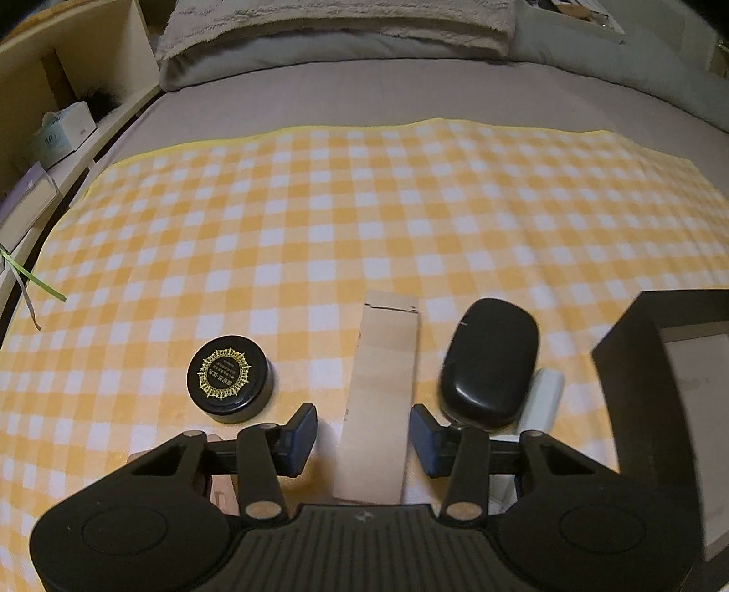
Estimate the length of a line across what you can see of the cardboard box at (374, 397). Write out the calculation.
Physical size ≈ 3.5 cm
Endpoints: (348, 394), (413, 402)
Apparent size = √((413 − 348)² + (402 − 394)²) = 65 px
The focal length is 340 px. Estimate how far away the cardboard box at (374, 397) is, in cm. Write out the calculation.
Depth = focal length × physical size / apparent size = 340 × 3.5 / 65 = 18.3 cm
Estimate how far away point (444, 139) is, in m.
0.326
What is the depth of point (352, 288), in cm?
23.5
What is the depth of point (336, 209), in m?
0.277
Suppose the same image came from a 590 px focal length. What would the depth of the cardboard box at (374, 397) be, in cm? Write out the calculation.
Depth = focal length × physical size / apparent size = 590 × 3.5 / 65 = 31.8 cm
